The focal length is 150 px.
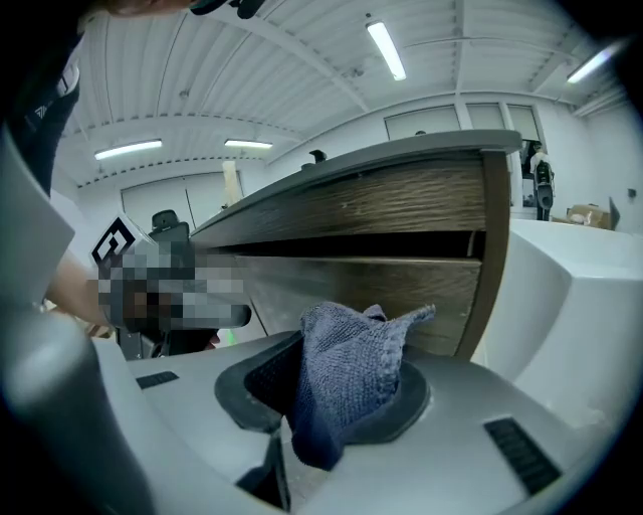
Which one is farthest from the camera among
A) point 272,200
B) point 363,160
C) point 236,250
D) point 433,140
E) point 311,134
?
point 311,134

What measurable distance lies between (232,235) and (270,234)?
11.5 cm

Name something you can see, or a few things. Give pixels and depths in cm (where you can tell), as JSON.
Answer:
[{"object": "cloth", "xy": [346, 366]}, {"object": "wood-grain cabinet door", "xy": [402, 292], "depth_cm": 12.5}]

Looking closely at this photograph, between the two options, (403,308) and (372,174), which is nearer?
(372,174)

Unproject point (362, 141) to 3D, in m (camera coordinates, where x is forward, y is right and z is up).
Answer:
(2.957, 0.925, 2.660)

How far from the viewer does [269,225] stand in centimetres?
18.5

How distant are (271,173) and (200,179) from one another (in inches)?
89.98

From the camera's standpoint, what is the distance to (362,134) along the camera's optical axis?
2.886 metres

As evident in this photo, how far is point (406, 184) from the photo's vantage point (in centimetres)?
9.3

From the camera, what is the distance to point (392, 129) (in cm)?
255.9

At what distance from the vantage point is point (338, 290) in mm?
167

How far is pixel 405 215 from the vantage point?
0.331ft

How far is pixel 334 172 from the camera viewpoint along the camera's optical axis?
0.117 meters

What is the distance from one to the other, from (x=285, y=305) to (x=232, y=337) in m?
0.692

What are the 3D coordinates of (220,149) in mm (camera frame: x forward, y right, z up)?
(3001, -2603, 2761)

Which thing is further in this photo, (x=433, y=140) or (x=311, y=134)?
(x=311, y=134)

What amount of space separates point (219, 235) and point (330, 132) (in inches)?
169.61

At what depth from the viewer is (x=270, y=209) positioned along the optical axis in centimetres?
17.5
